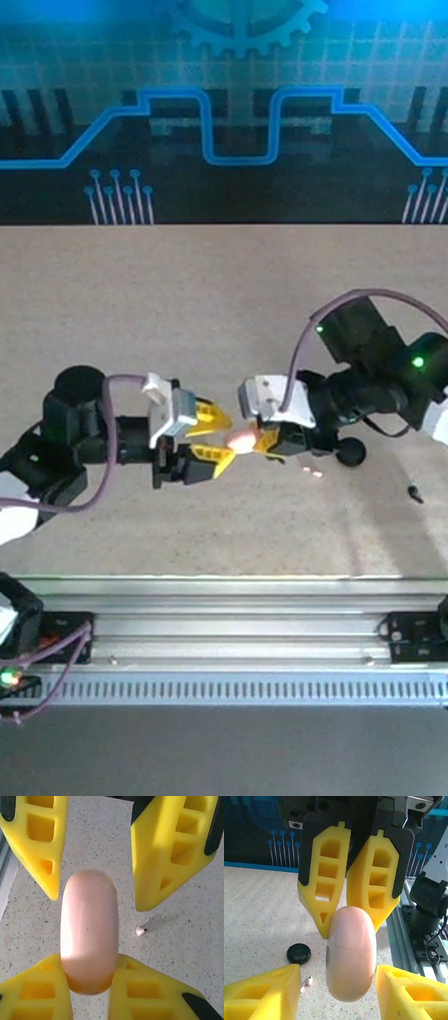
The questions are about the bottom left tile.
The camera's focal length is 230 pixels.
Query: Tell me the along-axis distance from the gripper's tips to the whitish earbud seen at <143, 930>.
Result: around 7.6 in
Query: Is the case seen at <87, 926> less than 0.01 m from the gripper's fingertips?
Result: nope
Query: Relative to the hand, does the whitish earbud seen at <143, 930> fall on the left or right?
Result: right
